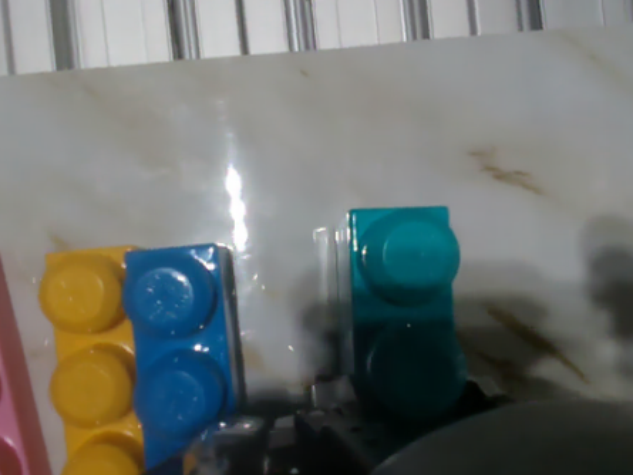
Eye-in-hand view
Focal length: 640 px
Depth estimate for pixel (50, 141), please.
about 24.5 cm
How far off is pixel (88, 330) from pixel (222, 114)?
about 9.6 cm
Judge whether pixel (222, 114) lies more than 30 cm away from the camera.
no
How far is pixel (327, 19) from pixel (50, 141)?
about 11.8 cm
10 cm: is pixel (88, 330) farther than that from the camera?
yes
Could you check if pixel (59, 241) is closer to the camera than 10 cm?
no
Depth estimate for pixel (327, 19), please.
about 25.6 cm
